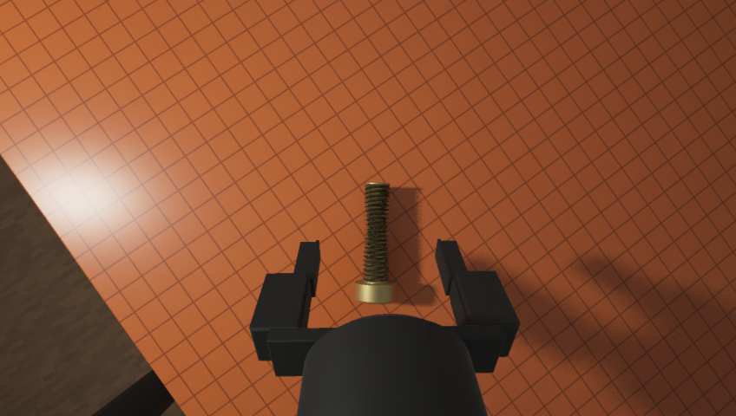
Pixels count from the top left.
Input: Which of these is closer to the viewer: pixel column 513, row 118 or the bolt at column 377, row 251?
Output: Pretty sure it's the bolt at column 377, row 251.
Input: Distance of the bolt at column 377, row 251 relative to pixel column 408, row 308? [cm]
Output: They're about 5.8 cm apart.
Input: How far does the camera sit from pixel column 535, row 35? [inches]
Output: Its depth is about 11.2 in.
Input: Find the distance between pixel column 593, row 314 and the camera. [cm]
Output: Looks like 27.5 cm.
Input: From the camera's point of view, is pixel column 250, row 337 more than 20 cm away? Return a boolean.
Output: True
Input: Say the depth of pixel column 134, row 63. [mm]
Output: About 259 mm.
